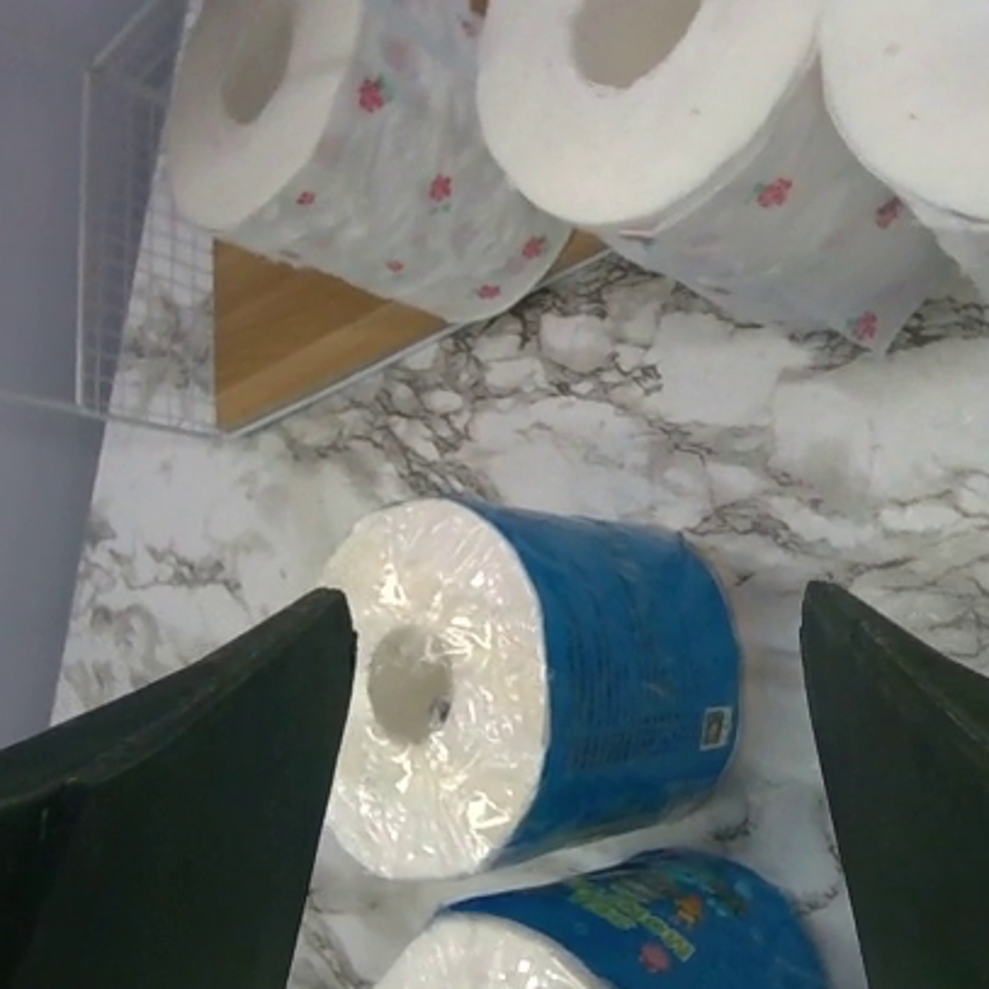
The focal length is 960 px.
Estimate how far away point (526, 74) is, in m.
0.257
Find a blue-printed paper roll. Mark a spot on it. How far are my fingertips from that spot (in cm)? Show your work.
Where the fingertips would meet: at (572, 610), depth ~ 14.9 cm
Blue-printed paper roll: at (547, 691), depth ~ 24.1 cm
Forward = object depth - fingertip depth = 24.1 - 14.9 = 9.2 cm
Right of the fingertips ~ -1.0 cm
Down from the fingertips ~ 3.3 cm
Distance = sqrt(forward**2 + right**2 + down**2) = sqrt(9.2**2 + (-1.0)**2 + 3.3**2) = 9.8 cm
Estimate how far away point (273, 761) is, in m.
0.114
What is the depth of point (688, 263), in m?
0.256
